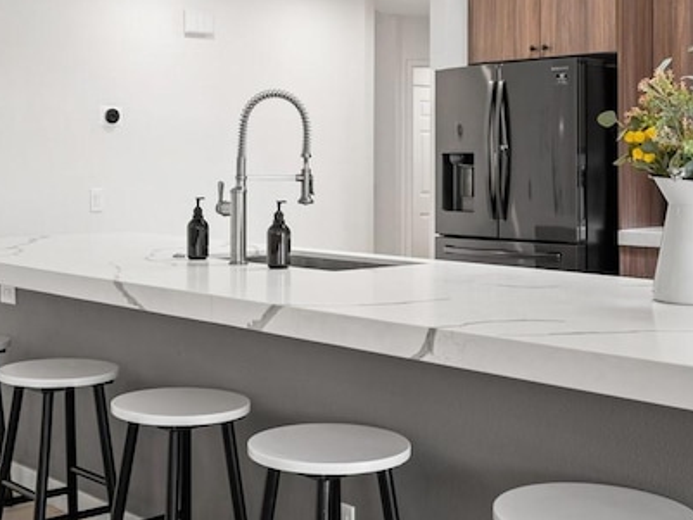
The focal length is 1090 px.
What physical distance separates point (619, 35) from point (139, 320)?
2502 mm

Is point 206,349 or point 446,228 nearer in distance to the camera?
point 206,349

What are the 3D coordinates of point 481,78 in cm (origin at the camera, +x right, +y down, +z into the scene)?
(62, -83, 498)

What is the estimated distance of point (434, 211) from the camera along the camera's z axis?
5.27m

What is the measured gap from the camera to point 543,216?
4.76m

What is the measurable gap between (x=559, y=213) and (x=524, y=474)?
2.65 meters

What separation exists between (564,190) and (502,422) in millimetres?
2596

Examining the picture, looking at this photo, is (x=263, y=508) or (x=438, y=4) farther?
(x=438, y=4)

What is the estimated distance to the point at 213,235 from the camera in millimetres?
6028

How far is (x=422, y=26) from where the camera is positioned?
7474 mm

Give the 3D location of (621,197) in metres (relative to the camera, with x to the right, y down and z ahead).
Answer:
(1.19, -0.27, 4.71)

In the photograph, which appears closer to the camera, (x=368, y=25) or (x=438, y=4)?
(x=438, y=4)

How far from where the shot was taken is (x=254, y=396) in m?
2.87

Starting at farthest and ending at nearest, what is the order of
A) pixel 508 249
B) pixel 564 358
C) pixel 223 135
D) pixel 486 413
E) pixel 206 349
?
pixel 223 135
pixel 508 249
pixel 206 349
pixel 486 413
pixel 564 358

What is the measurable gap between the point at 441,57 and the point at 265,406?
2869mm

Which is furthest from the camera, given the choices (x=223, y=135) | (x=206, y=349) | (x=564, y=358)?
(x=223, y=135)

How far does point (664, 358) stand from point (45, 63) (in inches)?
171

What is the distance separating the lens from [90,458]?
3609 millimetres

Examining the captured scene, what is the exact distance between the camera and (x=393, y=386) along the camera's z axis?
248 centimetres

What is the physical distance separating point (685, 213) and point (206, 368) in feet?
4.78

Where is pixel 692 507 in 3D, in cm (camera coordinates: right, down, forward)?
(61, 43, 191)

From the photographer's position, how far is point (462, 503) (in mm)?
2326

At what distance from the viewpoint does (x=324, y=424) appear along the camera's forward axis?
2.46 meters
